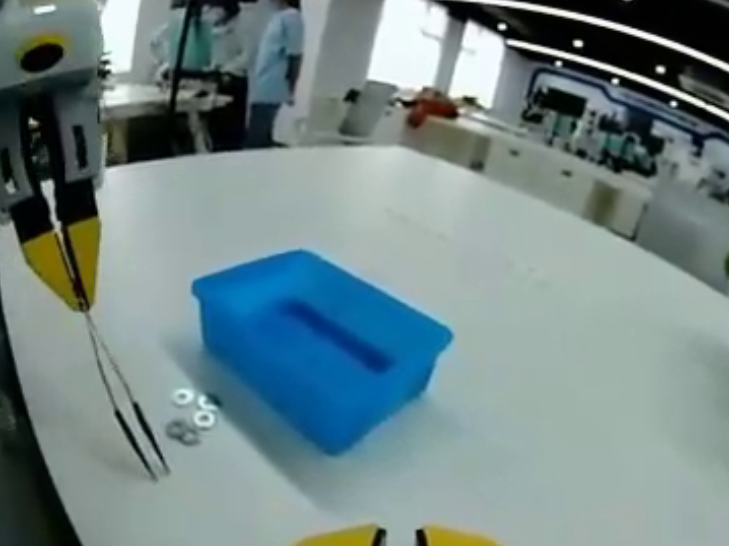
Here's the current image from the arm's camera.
Operator: How far away does the point at <652, 386> sit from the point where this was shot in cm?
Robot: 37.6 cm.
Operator: How far away does the point at <711, 321> sit from the point where this was shot in cm?
Robot: 59.0 cm.
Operator: How far away does the point at <581, 108> sit from the point where this was shot in cm?
Robot: 453.2 cm.
Operator: How far away does the point at <484, 27> sit from the point where this was shot in cm?
Robot: 513.6 cm.
Operator: How far away does the point at <660, 404> sit from the point where this was shot in cm?
Robot: 34.8 cm.
